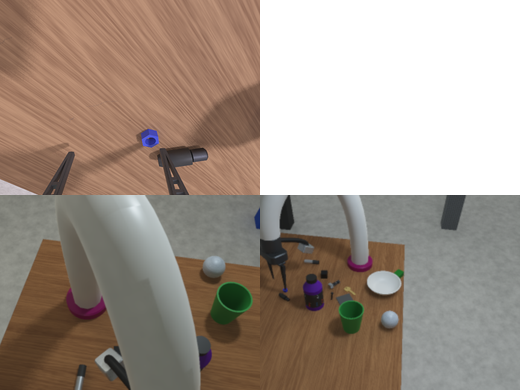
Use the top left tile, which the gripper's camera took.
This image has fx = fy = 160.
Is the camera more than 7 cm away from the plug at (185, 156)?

Yes.

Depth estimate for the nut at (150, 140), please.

13.3 cm.

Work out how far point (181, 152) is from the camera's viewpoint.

13.4 cm.

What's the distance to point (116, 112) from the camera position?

11.9 cm.

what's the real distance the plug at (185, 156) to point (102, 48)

10.5 cm.

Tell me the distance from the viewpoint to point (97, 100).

11.3 cm.

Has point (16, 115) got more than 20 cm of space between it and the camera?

No.

